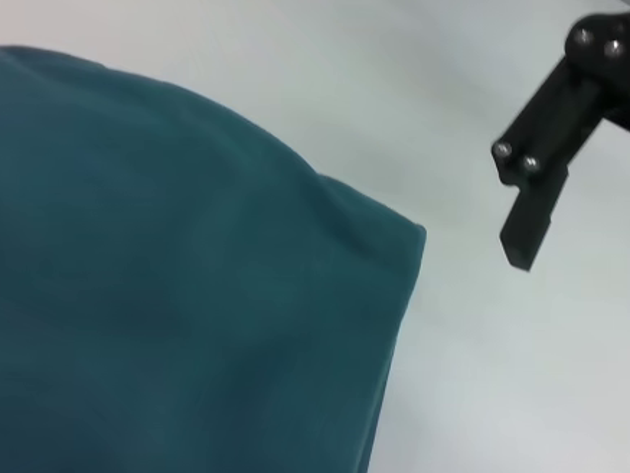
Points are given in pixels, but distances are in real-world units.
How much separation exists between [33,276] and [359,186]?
0.627ft

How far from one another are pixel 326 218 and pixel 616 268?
201 millimetres

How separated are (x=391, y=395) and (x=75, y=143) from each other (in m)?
0.159

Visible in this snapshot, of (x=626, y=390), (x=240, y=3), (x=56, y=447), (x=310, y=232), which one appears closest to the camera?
(x=56, y=447)

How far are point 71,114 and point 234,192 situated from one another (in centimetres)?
6.6

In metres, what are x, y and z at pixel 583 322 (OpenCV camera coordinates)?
(0.132, 0.042, 0.432)

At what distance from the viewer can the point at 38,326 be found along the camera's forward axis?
273 mm

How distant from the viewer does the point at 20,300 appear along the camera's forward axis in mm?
277

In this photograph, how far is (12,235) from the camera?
292mm

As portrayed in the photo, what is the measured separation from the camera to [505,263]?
439 millimetres

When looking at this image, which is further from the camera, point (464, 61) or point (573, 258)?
point (464, 61)

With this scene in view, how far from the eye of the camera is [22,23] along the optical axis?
418mm

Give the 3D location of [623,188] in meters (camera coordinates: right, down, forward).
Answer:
(0.184, -0.029, 0.521)

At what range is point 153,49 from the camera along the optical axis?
441 millimetres

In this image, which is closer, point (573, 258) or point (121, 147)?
point (121, 147)

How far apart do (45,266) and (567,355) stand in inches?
9.67

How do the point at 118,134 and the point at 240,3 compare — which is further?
the point at 240,3

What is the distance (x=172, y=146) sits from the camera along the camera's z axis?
32.9 centimetres

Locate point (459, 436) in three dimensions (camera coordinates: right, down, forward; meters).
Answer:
(0.059, 0.082, 0.360)

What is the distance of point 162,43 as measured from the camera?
44.6cm

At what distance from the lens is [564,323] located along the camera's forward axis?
0.426 m

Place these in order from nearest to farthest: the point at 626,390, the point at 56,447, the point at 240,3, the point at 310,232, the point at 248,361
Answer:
the point at 56,447 → the point at 248,361 → the point at 310,232 → the point at 626,390 → the point at 240,3

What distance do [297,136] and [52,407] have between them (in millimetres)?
221
